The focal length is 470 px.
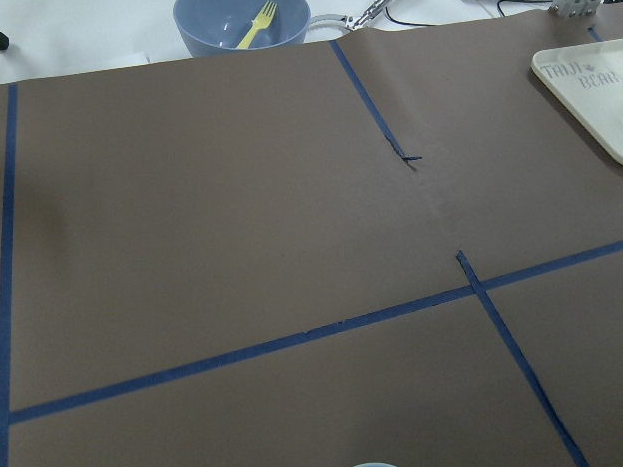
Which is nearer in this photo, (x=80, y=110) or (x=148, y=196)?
(x=148, y=196)

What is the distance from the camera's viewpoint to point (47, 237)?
42.7 centimetres

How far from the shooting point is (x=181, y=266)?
16.52 inches

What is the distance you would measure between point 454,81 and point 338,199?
0.256m

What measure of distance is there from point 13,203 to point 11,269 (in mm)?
76

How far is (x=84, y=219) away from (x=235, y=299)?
16.9 centimetres

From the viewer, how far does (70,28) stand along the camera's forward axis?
30.44 inches

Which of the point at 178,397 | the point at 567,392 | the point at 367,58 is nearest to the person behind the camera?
the point at 178,397

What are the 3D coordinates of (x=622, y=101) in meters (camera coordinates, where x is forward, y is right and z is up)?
(0.601, 0.403, 0.171)

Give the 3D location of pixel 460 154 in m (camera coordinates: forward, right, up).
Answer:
(0.526, 0.168, 0.089)

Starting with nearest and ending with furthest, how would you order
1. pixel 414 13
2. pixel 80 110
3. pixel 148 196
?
pixel 148 196 < pixel 80 110 < pixel 414 13

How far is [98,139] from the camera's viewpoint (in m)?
0.499

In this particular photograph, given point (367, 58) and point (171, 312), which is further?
point (367, 58)

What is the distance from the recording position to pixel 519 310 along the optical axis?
0.418m

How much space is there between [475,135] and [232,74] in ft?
0.993

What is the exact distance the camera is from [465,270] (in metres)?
0.439

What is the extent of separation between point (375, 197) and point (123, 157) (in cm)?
26.7

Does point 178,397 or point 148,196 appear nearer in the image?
point 178,397

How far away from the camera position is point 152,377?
362 millimetres

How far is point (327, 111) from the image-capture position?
1.808 feet

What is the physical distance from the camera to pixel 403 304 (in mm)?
413

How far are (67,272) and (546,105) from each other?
575mm

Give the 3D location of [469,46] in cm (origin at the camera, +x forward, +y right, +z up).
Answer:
(64.8, 22.0, 26.0)
